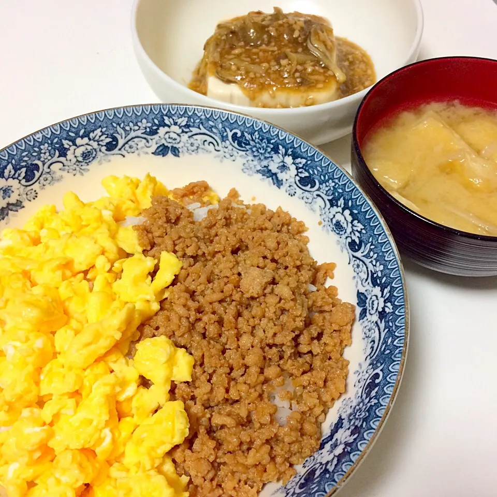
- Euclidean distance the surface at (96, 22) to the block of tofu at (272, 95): 17 centimetres
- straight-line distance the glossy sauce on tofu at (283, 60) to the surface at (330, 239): 12 centimetres
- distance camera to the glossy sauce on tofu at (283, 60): 40 centimetres
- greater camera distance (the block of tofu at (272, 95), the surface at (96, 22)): the surface at (96, 22)
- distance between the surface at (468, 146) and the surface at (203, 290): 16 centimetres
